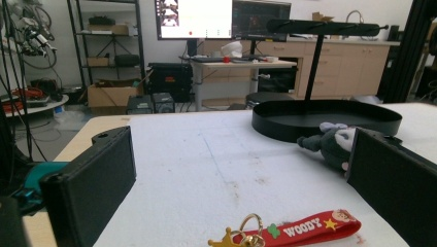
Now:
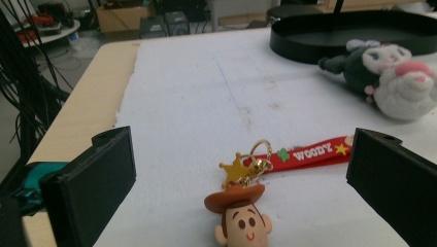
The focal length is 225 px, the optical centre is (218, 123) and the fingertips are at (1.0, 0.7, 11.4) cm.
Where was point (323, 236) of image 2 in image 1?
out of view
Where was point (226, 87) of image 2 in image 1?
[212, 162]
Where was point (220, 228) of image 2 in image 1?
out of view
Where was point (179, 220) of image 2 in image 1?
out of view
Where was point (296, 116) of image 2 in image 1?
[282, 191]
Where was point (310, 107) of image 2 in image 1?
[294, 182]
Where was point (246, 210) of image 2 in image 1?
out of view
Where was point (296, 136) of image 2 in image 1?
[284, 211]
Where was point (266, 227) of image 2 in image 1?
out of view
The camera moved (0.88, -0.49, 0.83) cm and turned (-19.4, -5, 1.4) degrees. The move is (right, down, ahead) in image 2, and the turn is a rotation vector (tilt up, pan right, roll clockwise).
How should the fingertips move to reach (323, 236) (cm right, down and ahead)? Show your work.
Same point in image 1: out of view, so can't triangulate
Estimated depth ≈ 14.7 cm
Right of the camera = (x - centre x) × depth / focal length = (323 - 218) × 14.7 / 225 = 6.9 cm
Down from the camera = (y - centre y) × depth / focal length = (236 - 123) × 14.7 / 225 = 7.4 cm
Offset = (right, down, depth) - fingertips = (6.9, 7.4, 14.7) - (1.0, 0.7, 11.4) = (5.9, 6.7, 3.3) cm
If I closed now, would that point be between the fingertips? no
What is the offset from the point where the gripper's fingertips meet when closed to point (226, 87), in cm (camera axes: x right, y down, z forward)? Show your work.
Same point in image 1: (212, 162)
Lens distortion: small
Without the rotation = (212, 162) rotated by (19.4, 5, -1.4) degrees = (232, 85)
Disparity in x = 232 - 226 = 6 px, too small to triangulate
Estimated depth ≈ 29.3 cm
Right of the camera = (x - centre x) × depth / focal length = (226 - 218) × 29.3 / 225 = 1.0 cm
Down from the camera = (y - centre y) × depth / focal length = (87 - 123) × 29.3 / 225 = -4.7 cm
Offset = (right, down, depth) - fingertips = (1.0, -4.7, 29.3) - (1.0, 0.7, 11.4) = (0.0, -5.4, 17.9) cm
If I closed now, would that point be between the fingertips? no
